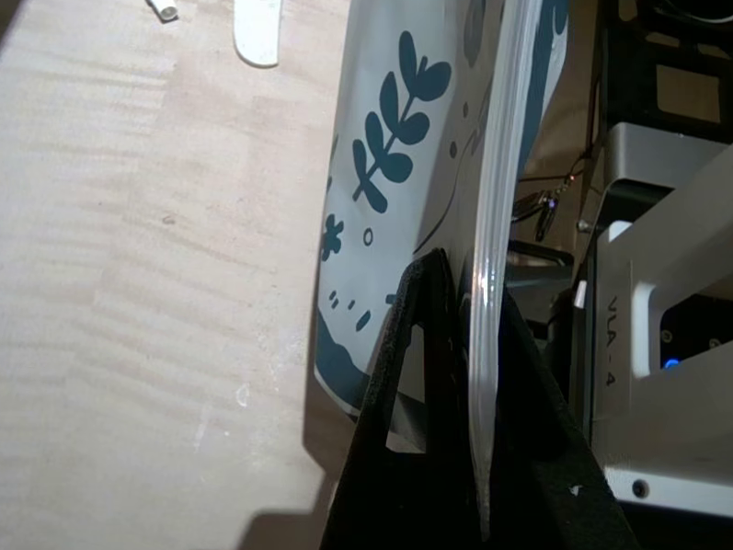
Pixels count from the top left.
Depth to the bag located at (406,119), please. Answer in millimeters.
Looks like 158 mm.
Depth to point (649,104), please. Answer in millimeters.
Looks like 470 mm.
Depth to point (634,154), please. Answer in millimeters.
Looks like 442 mm.
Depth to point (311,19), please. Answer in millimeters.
Looks like 330 mm.
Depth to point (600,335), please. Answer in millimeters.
Looks like 404 mm.
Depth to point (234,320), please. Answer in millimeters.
Looks like 265 mm.
